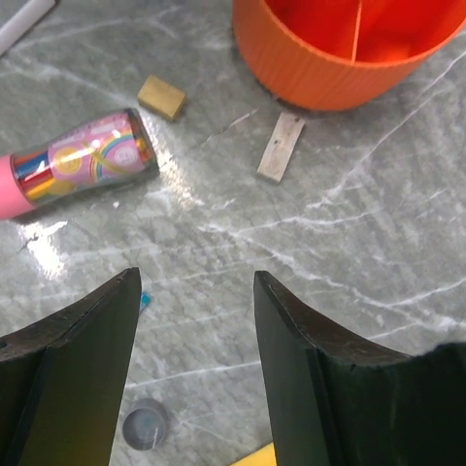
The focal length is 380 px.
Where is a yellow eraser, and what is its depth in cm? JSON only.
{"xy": [158, 96], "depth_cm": 29.7}
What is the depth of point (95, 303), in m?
0.10
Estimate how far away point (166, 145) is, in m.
0.31
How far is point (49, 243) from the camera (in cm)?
29.6
